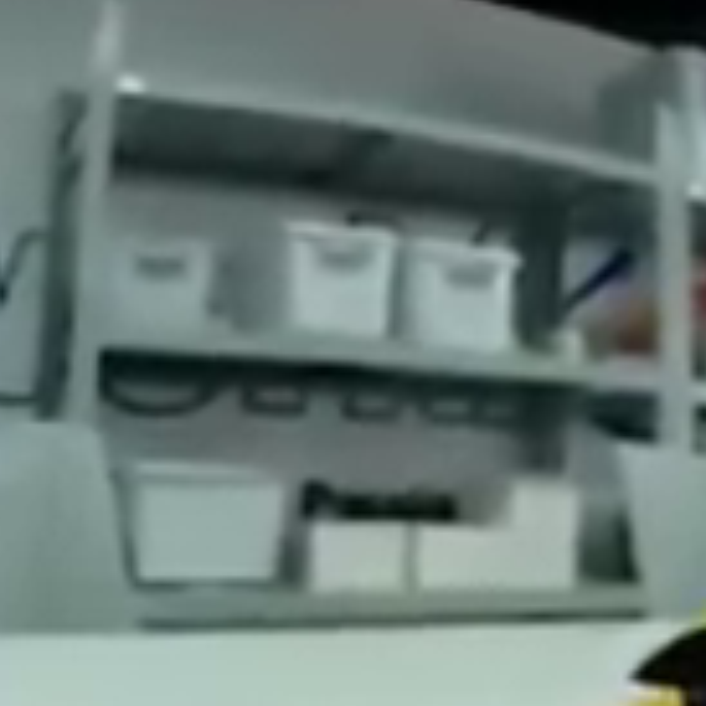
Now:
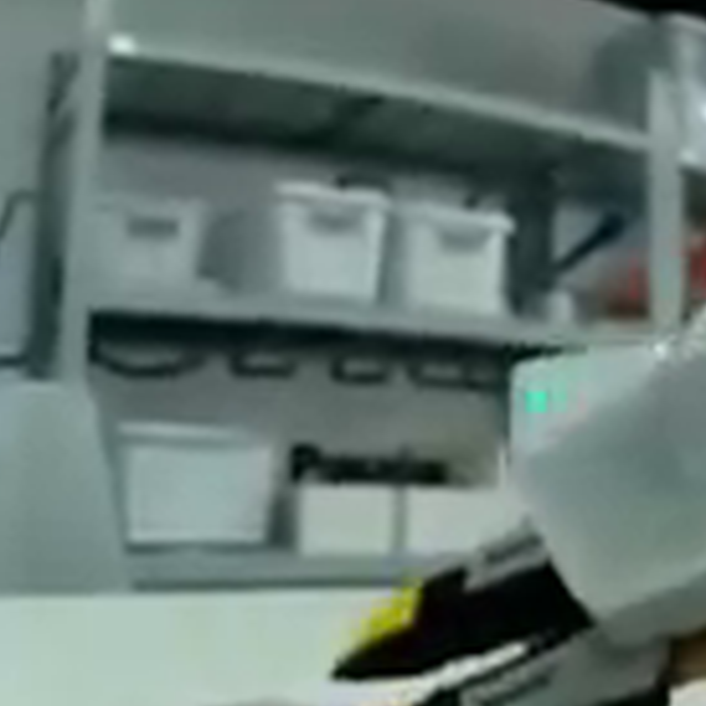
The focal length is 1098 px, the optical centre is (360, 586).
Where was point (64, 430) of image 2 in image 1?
[74, 468]
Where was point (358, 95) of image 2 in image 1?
[366, 131]
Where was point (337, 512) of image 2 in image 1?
[348, 549]
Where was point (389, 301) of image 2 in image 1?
[399, 338]
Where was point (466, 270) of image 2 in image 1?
[475, 307]
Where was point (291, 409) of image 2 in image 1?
[302, 447]
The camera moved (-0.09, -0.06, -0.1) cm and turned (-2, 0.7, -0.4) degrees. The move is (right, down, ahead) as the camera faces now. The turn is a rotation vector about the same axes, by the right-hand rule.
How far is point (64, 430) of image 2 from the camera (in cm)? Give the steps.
Match in image 1: (74, 468)
Lens distortion: too large to triangulate
Depth ~ 147.7 cm
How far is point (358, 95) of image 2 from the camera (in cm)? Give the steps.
Match in image 1: (366, 131)
Lens distortion: too large to triangulate
Depth ~ 247.4 cm
